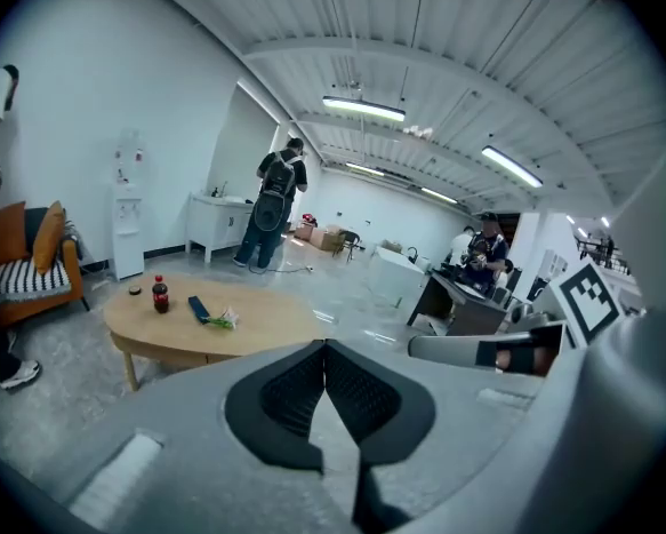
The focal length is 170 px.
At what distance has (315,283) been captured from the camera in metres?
2.521

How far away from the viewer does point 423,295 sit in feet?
6.366

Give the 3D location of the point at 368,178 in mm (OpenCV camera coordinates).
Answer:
(1151, -2809, 5080)

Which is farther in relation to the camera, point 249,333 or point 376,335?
point 376,335

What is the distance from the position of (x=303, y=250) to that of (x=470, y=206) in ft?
18.035

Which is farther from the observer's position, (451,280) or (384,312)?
(384,312)

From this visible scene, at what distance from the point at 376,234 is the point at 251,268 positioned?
426.7cm

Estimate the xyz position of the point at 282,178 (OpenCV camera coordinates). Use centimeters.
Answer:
(-58.8, -103.3, 183.2)

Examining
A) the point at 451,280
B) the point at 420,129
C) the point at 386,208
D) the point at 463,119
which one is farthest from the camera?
the point at 386,208

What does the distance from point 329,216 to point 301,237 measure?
4.306 ft

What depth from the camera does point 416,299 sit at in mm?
3167

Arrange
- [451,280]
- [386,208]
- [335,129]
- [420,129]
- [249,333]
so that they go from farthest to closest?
[386,208] → [335,129] → [420,129] → [451,280] → [249,333]

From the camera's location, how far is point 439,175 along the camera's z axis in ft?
13.295

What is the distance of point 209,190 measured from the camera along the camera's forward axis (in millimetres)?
2031

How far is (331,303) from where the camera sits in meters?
2.097

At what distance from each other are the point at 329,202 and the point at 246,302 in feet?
17.267

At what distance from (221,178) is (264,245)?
1311 millimetres

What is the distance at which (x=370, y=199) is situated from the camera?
17.338ft

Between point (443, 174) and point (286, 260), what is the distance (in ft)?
15.100

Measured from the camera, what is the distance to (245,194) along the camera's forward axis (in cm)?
283.6

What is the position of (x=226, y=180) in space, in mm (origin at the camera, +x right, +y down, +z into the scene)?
(-1688, -1372, 2279)

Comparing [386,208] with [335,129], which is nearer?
[335,129]

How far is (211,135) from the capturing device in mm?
1598
